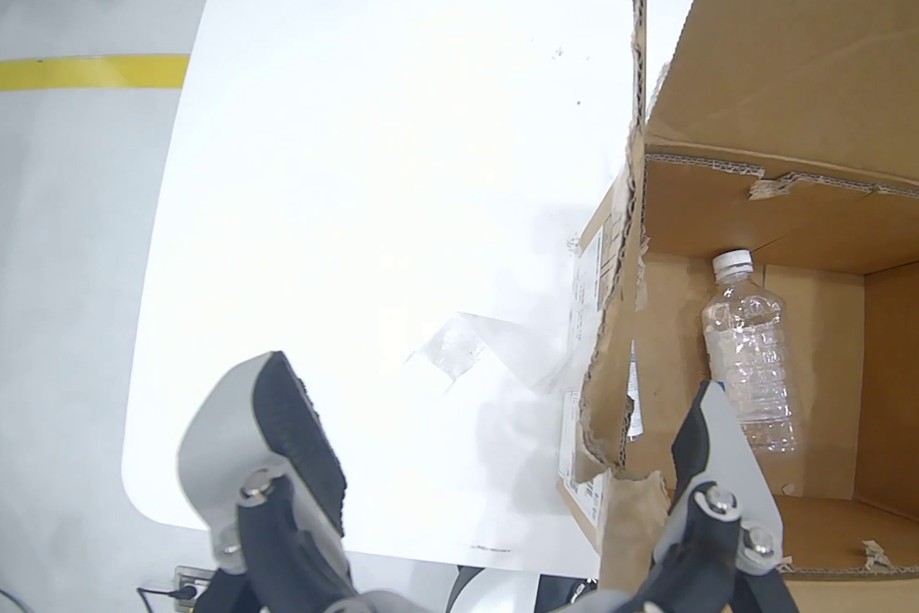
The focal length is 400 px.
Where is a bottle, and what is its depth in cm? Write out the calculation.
Pixel: (743, 314)
Edge pixels: (735, 250), (760, 452)
Apparent size = sqrt((760 - 735)**2 + (452 - 250)**2) = 204 px
Actual size ~ 18.0 cm
Distance from the camera = focal length * actual size / apparent size = 400 * 18.0 / 204 = 35.3 cm
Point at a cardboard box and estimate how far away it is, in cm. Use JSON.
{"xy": [847, 119], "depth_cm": 18.0}
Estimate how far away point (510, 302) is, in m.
0.37
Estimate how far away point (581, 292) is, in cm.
35.6
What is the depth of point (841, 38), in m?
0.14
